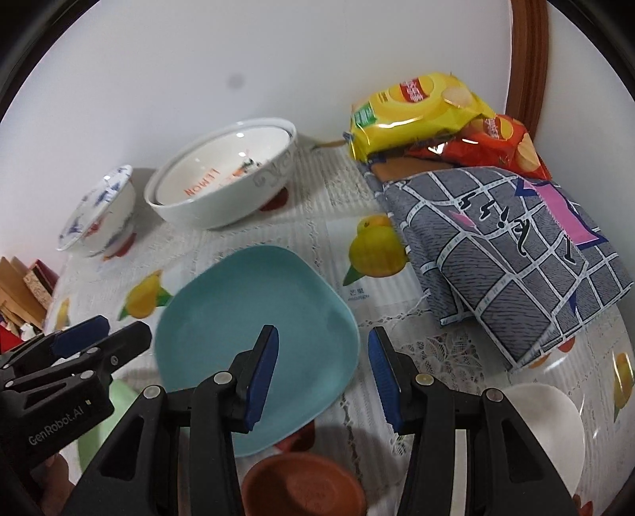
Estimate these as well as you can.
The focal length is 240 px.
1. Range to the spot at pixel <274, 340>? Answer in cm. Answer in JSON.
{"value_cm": 11}
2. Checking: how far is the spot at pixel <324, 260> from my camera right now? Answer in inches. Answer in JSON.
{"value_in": 8}
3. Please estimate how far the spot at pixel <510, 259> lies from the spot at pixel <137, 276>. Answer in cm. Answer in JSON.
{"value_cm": 39}
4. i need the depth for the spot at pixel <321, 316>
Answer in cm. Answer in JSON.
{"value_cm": 17}
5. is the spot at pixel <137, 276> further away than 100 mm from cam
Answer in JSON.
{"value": true}
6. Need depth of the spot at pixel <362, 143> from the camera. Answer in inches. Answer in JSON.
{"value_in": 10}
